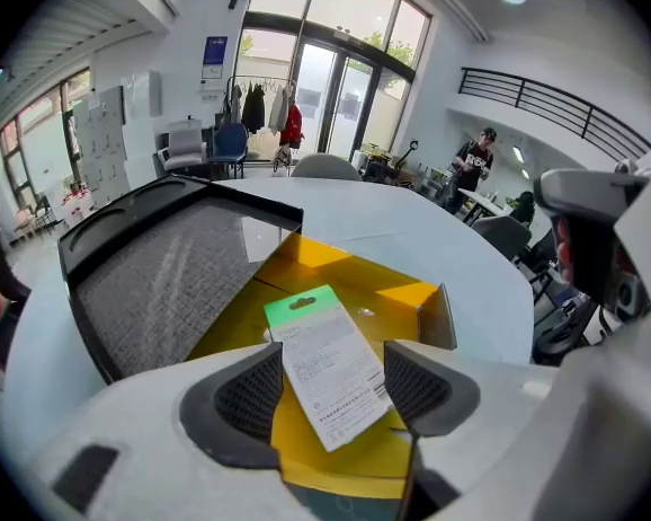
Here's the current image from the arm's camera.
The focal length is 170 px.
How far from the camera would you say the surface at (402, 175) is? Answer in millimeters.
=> 3224 millimeters
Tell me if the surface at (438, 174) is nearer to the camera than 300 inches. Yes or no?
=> yes
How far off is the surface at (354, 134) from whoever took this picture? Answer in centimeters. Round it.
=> 323 centimeters
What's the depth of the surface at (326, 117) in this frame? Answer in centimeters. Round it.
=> 281 centimeters
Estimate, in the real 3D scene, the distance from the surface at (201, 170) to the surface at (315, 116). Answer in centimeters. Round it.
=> 231 centimeters
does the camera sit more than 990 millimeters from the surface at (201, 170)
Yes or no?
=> yes
